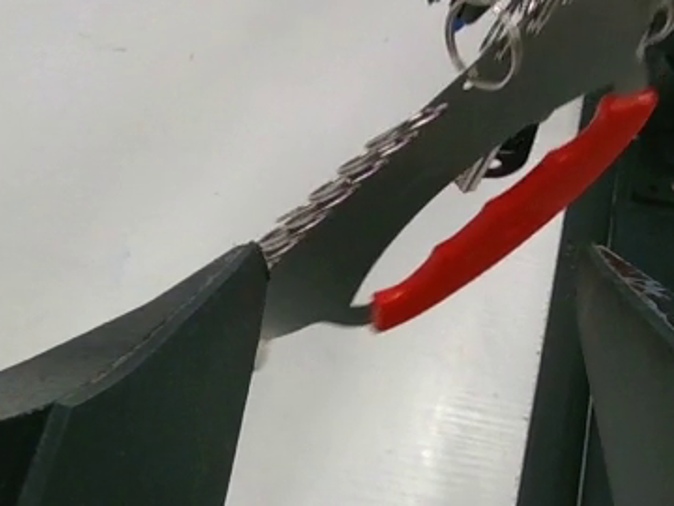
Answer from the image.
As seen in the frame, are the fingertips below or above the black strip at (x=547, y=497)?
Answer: The fingertips appear above the black strip at (x=547, y=497) in the frame.
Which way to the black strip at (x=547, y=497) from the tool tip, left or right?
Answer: The answer is right.
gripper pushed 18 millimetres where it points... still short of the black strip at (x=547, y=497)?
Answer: yes
